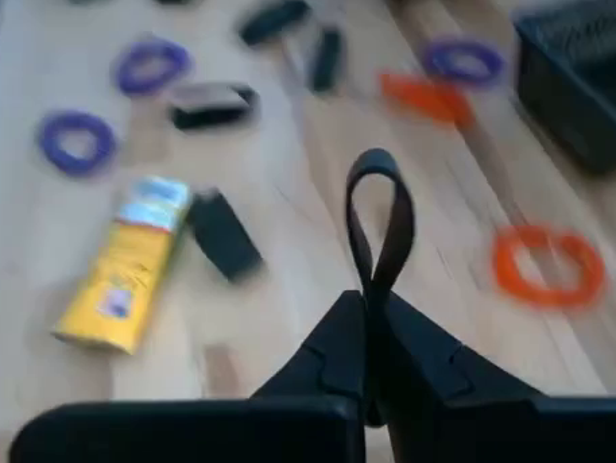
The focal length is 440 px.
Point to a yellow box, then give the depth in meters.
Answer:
(123, 281), 0.219 meters

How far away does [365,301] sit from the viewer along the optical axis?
0.311 ft

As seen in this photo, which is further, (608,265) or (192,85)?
(192,85)

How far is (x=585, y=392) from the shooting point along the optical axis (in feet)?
0.63

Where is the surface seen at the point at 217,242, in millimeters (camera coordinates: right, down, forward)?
(-44, 5, 220)

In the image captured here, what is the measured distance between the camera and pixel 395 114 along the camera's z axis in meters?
0.29

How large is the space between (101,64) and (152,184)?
144 millimetres

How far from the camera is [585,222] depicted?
9.26 inches

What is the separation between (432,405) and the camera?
61mm

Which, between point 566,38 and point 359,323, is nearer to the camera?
point 359,323

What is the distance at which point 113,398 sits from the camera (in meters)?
0.21

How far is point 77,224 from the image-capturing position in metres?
0.26

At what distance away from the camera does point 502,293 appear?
0.715ft

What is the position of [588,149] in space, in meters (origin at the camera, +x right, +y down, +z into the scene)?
(0.158, -0.046, 0.236)

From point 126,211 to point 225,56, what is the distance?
0.501 feet

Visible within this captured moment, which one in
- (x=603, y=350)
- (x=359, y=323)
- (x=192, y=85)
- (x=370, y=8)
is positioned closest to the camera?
(x=359, y=323)

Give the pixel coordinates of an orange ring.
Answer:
(547, 273)

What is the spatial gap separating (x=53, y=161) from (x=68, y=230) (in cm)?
5.1

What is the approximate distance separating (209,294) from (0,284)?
0.12 metres
